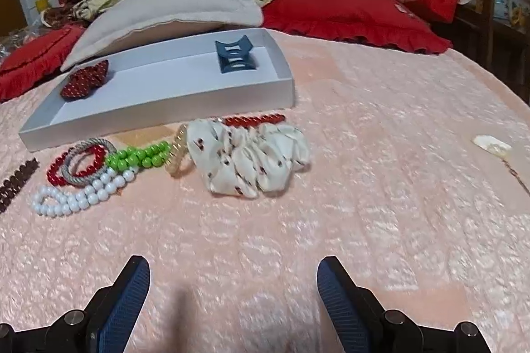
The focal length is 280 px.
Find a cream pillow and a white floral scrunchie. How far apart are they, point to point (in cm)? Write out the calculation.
Cream pillow: pixel (179, 8), depth: about 43.0 cm
White floral scrunchie: pixel (237, 161), depth: about 19.0 cm
Offset across the image: about 32.6 cm
Depth offset = 43.0 - 19.0 = 24.0 cm
Distance = sqrt(offset across the image^2 + depth offset^2) = sqrt(32.6^2 + 24.0^2) = 40.5 cm
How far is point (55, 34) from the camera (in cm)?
51.7
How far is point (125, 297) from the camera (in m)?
0.087
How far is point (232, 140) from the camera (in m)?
0.208
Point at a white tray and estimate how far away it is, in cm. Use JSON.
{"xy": [167, 82], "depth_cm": 35.2}
